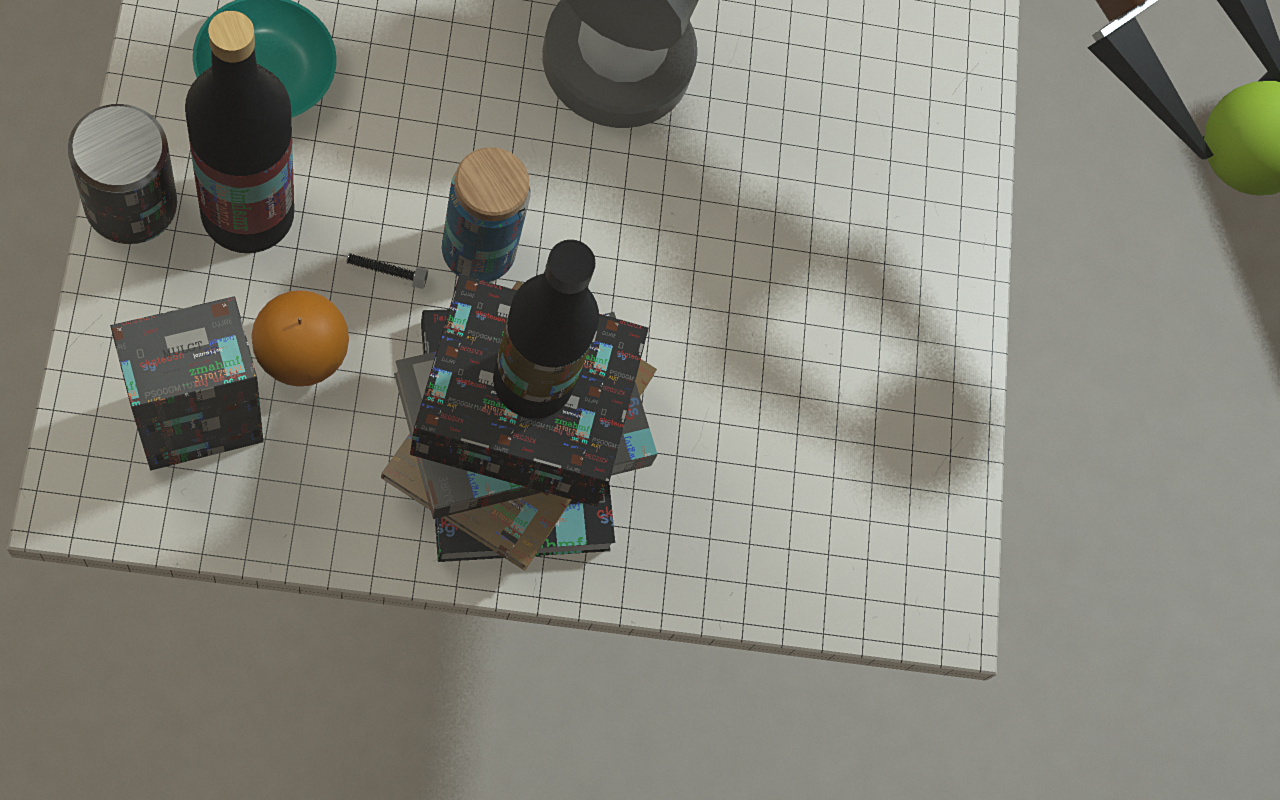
Q1. Measured from the camera, is the bottle at pixel (548,334) farther than the jar at pixel (485,214)?
[A] Yes
[B] No
A1. B

Q2. I want to know how far the box at pixel (190,382) is from the camera.
[A] 2.22 meters
[B] 1.36 meters
[C] 3.64 meters
[D] 5.95 meters
A2. B

Q3. Checking: how far is the point at (1198,230) from the point at (969,289)?
[A] 5.55 meters
[B] 12.02 meters
[C] 2.56 meters
[D] 1.18 meters
A3. D

Q4. How far does the bolt at pixel (391,270) lie from the point of view of this shot?
[A] 0.85 meters
[B] 2.87 meters
[C] 5.27 meters
[D] 1.57 meters
A4. D

